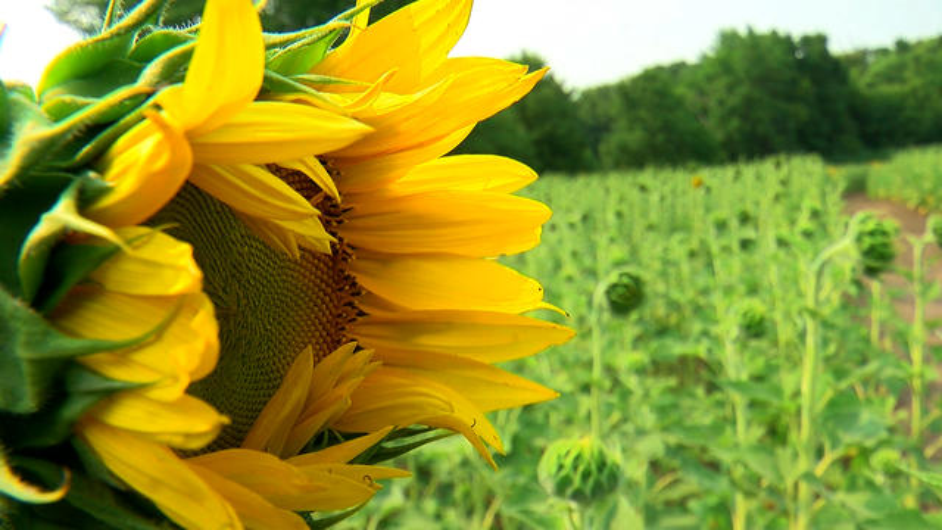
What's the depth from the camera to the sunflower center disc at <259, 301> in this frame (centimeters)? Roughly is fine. 40 cm
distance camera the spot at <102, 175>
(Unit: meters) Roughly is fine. 0.34 m
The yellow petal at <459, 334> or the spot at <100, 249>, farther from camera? the yellow petal at <459, 334>
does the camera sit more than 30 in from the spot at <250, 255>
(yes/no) no
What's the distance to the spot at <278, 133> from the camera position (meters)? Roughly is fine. 0.36 m
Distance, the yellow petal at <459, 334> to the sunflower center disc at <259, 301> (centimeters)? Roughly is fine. 8 cm
